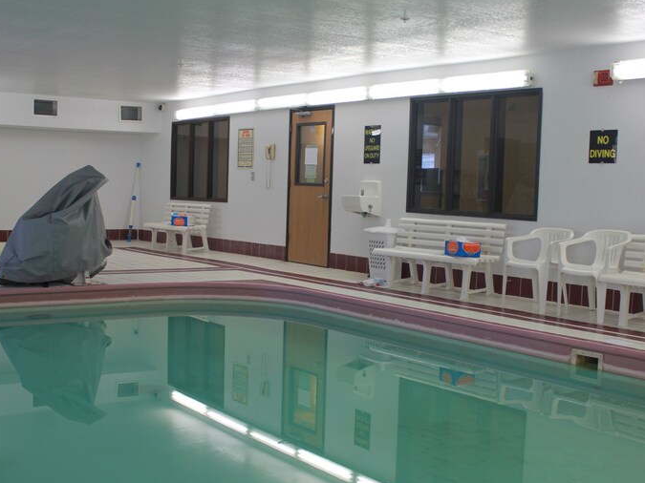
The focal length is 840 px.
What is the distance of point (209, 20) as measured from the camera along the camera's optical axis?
24.0 ft

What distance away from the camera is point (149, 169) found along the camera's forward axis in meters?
15.3

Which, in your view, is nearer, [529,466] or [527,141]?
[529,466]

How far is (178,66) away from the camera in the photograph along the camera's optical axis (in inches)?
402

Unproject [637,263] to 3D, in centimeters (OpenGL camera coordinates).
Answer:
(277, -20, -731)

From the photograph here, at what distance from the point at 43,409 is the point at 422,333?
3.47 m

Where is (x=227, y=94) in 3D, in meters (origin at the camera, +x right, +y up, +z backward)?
(-1.46, 2.28, -13.04)

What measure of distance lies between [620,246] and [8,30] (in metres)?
6.06

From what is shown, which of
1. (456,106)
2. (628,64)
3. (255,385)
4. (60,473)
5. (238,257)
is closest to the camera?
(60,473)

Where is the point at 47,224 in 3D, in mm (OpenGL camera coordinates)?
(-2576, 155, -7872)

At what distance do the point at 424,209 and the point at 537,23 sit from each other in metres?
3.15

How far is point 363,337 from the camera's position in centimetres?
728

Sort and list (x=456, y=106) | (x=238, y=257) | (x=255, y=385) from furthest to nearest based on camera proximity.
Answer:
(x=238, y=257), (x=456, y=106), (x=255, y=385)

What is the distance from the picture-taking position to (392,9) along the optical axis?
21.5ft

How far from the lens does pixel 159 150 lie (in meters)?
15.0

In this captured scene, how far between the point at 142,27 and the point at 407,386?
4252mm

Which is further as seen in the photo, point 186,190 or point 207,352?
point 186,190

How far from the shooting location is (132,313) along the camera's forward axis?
26.4ft

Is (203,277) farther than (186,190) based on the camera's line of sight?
No

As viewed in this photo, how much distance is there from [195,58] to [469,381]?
541 cm

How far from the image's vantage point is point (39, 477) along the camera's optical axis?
3.67 metres

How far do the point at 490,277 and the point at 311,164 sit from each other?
3.67 metres

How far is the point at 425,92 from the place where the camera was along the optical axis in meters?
9.44
